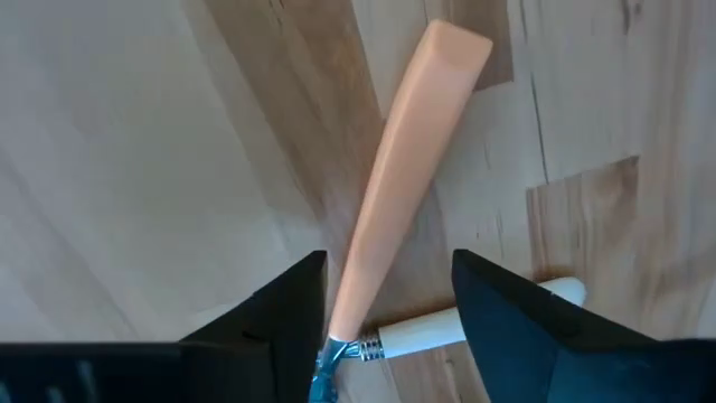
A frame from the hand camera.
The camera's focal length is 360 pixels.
### As seen from the wrist camera, should the white-handled fork seen at (448, 327) be pushed left or right so that it lines up with the gripper? Return JSON.
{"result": "left"}

### In the camera image, is the salmon-handled fork seen at (403, 180) up or down from the white-handled fork seen at (448, 327)? Return JSON.
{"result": "up"}

